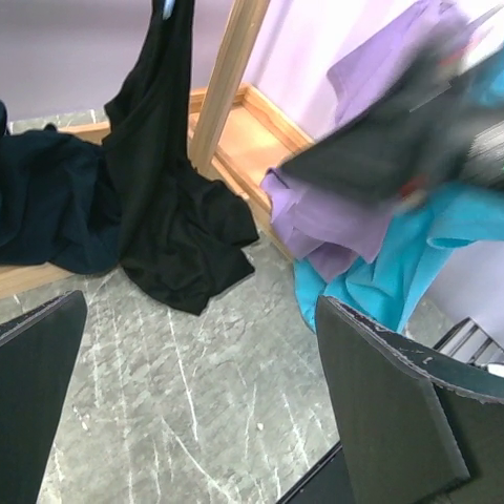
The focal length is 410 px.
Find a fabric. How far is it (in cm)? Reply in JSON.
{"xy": [188, 226], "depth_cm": 58.7}
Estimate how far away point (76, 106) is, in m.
0.763
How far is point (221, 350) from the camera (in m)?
0.550
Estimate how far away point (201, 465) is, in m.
0.455
